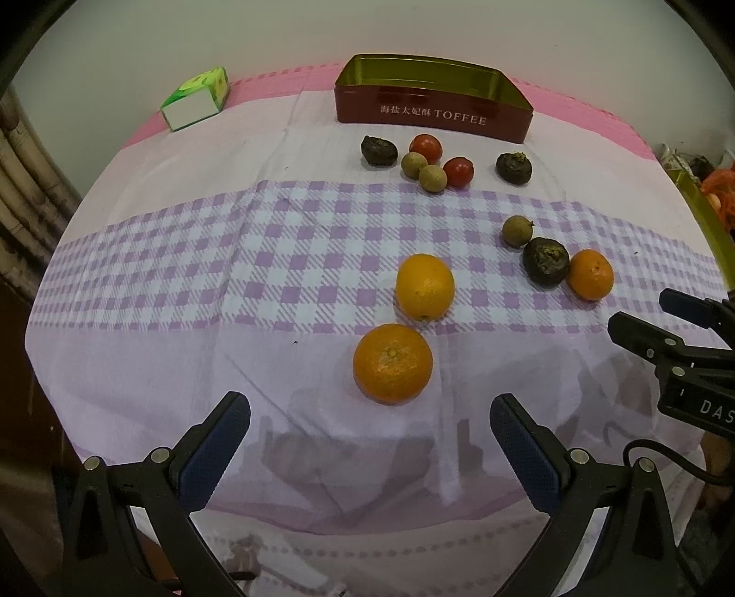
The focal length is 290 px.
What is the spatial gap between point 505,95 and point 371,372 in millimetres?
426

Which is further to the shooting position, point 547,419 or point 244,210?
point 244,210

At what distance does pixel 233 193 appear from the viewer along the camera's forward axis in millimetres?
235

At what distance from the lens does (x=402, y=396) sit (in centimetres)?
13.3

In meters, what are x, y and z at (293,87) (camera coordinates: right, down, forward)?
(-0.123, -0.352, 0.365)

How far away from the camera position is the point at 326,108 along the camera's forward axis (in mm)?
313

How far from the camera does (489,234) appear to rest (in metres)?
0.20

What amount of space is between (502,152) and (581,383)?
247 millimetres

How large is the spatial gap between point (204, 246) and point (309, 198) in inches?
3.87

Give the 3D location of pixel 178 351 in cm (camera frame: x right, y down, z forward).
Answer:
(-13.6, 3.7, 16.9)

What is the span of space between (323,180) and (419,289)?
5.82 inches

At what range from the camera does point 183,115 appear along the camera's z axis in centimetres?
32.2

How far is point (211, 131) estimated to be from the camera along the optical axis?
0.31 meters

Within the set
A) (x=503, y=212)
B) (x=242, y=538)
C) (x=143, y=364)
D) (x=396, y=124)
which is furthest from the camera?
(x=396, y=124)

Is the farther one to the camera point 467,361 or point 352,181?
point 352,181

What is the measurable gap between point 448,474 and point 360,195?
0.21 meters

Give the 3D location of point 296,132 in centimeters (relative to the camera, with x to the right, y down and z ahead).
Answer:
(-8.2, -19.5, 28.4)

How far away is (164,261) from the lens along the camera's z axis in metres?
0.21

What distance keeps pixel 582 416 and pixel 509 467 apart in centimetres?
6.4

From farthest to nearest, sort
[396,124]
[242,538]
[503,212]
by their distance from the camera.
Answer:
[396,124]
[503,212]
[242,538]

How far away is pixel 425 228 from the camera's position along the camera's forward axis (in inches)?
8.14

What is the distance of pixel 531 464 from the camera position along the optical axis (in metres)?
0.07

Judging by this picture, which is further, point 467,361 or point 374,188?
point 374,188
